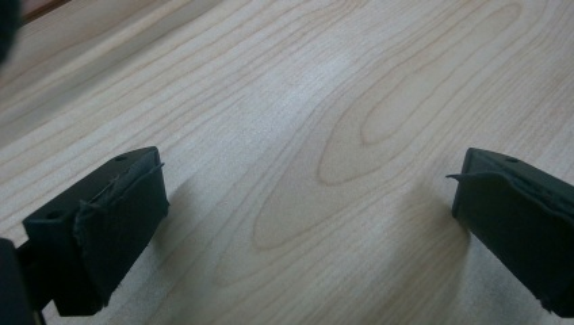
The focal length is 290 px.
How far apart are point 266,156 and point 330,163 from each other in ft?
0.07

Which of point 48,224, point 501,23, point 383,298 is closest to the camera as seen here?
point 48,224

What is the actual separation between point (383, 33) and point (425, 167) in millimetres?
63

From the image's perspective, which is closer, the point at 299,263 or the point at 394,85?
the point at 299,263

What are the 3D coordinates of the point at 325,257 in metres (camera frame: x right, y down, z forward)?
(0.012, 0.030, 0.091)

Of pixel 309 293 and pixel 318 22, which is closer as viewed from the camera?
pixel 309 293

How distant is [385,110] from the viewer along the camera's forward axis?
11.2 cm

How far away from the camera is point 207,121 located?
110mm

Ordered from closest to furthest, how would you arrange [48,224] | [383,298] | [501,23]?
[48,224] < [383,298] < [501,23]

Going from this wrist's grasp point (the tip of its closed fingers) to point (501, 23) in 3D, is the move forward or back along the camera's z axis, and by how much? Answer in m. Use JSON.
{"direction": "forward", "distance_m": 0.018}

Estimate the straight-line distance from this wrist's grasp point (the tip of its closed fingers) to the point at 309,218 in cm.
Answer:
2.3

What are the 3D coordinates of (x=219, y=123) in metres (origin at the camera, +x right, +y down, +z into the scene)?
(-0.025, -0.014, 0.109)

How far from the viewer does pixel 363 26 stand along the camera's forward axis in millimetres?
129

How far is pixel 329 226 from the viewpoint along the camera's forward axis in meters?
0.10

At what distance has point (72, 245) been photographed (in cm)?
5.4

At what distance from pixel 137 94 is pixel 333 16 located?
90mm

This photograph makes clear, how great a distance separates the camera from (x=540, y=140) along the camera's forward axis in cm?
10.8

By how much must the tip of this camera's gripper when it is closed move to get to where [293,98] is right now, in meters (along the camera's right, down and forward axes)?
(-0.008, -0.027, 0.002)

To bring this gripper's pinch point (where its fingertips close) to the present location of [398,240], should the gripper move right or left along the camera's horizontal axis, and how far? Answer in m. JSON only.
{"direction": "right", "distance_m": 0.026}

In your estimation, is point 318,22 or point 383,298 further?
point 318,22

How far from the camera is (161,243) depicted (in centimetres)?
9.3

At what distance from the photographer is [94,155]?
0.10 m

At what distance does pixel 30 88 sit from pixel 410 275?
0.509 feet

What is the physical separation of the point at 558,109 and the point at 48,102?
19.7 centimetres

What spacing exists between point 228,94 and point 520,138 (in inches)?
4.36

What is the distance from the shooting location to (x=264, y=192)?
99 mm

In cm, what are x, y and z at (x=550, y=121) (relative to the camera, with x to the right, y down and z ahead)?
(10.0, -1.6, 11.1)
